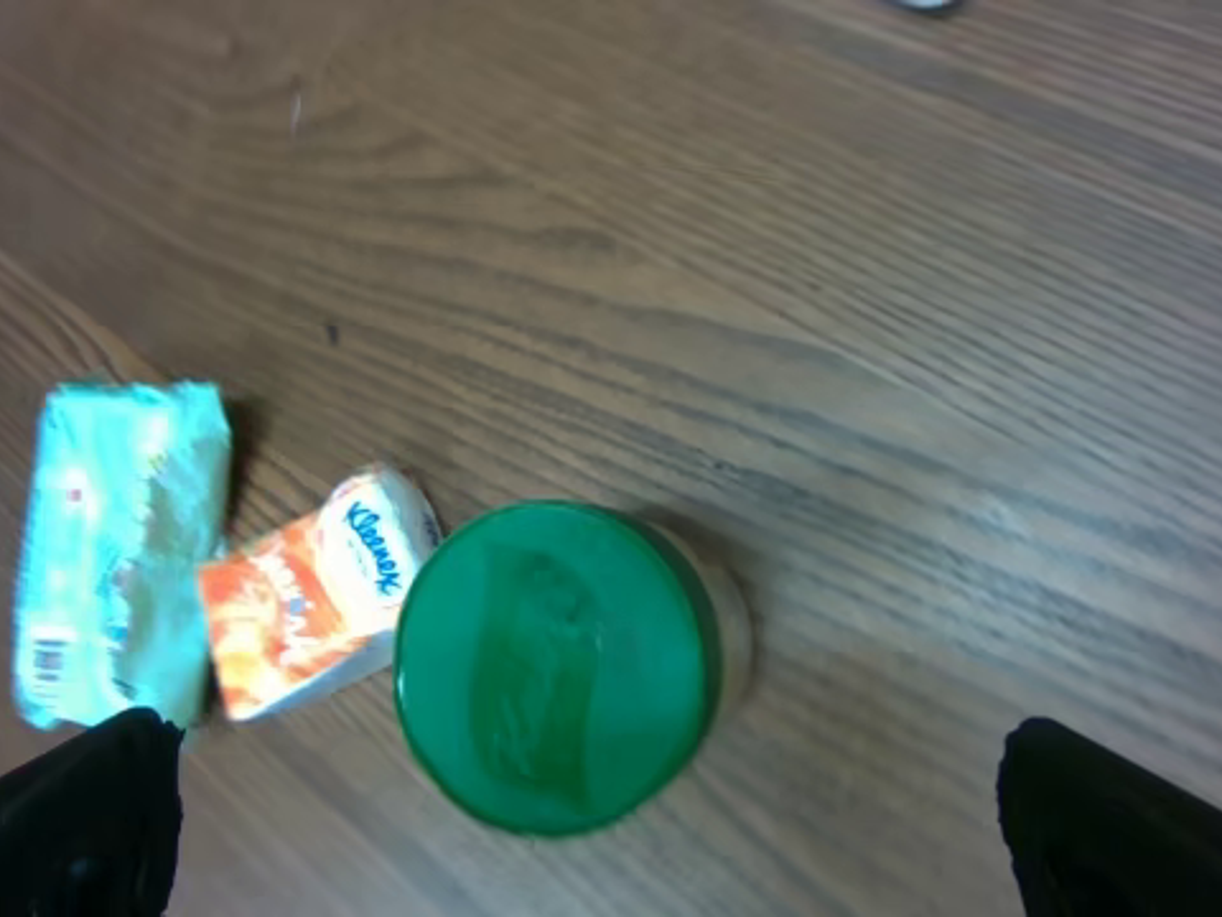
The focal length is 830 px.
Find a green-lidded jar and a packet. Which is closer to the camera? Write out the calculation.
Green-lidded jar: at (574, 640), depth ~ 16.1 cm
Packet: at (306, 589), depth ~ 23.9 cm
Depths: 16.1 < 23.9
Closer to the camera: green-lidded jar
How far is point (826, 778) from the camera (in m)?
0.222
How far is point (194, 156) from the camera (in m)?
0.316
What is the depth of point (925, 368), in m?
0.231
